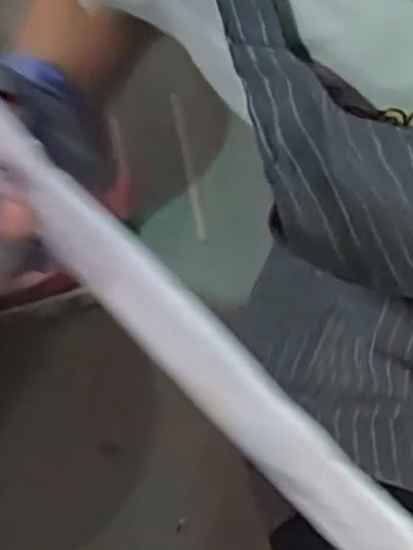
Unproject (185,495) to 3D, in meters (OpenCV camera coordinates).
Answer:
(-0.024, 0.256, 0.861)

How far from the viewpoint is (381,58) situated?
0.26 meters

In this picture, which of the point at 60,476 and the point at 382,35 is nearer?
the point at 382,35

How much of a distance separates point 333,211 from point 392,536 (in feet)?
0.47

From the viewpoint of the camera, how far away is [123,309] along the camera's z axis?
266mm

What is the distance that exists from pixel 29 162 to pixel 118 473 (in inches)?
24.42

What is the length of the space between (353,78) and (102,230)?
3.90 inches

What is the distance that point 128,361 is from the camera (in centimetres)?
87.0

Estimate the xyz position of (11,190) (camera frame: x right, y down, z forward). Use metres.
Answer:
(-0.067, -0.028, 0.267)

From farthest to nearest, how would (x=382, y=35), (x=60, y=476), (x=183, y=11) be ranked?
1. (x=60, y=476)
2. (x=183, y=11)
3. (x=382, y=35)

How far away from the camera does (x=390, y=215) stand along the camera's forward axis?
14.05 inches

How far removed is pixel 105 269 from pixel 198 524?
0.66 m

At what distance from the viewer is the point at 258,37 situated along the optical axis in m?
0.26

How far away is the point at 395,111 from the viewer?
0.27 meters

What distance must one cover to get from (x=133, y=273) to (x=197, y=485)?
2.164ft

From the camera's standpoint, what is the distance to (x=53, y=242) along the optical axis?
0.27m

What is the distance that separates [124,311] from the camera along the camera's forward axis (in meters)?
0.27

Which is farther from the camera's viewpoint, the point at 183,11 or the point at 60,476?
the point at 60,476

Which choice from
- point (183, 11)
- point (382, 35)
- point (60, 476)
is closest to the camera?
point (382, 35)

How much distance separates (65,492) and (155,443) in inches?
5.00

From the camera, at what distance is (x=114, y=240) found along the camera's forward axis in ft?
0.85

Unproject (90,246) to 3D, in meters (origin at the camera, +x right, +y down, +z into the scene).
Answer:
(-0.040, -0.009, 0.262)
